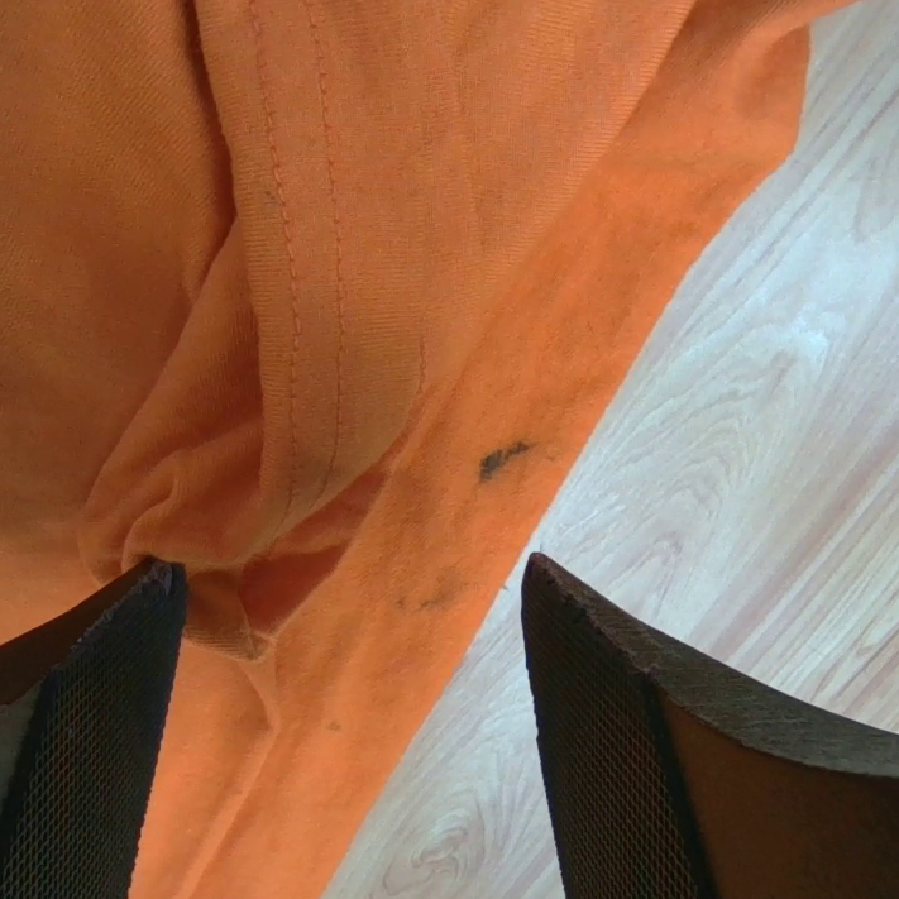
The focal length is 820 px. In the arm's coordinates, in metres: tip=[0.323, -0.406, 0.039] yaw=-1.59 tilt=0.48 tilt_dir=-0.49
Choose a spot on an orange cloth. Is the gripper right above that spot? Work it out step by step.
Orange cloth: at (125, 280)
Going straight down, the gripper lands at: (338, 540)
Offset right in the picture ≈ -0.034 m
Offset up in the picture ≈ 0.051 m
Picture right, in the arm's axes = (cos(yaw), sin(yaw)) = (cos(-1.59), sin(-1.59)) = (-0.019, -1.000)
Picture up, in the arm's axes = (-sin(yaw), cos(yaw)) = (1.000, -0.019)
Move = offset right · picture right + offset up · picture up = -0.034 · (-0.019, -1.000) + 0.051 · (1.000, -0.019) = (0.052, 0.033) m
New position = tip + move = (0.323, -0.406) + (0.052, 0.033) = (0.375, -0.373) m
Distance to move = √(0.052² + 0.033²) = 0.062 m
Lined up (within 0.02 m)? 0.062 ≥ 0.02, so no
